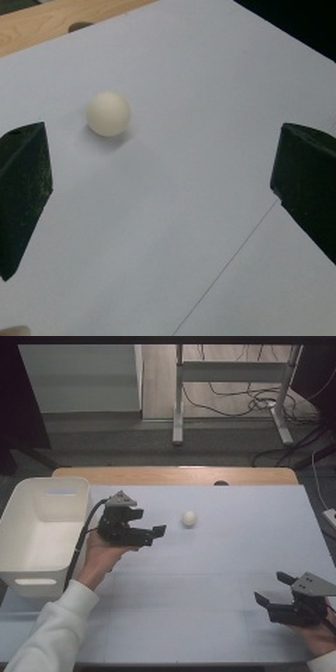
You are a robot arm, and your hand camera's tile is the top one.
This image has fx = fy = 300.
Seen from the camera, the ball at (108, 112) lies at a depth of 25.9 cm.
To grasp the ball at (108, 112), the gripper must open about 3.9 cm.
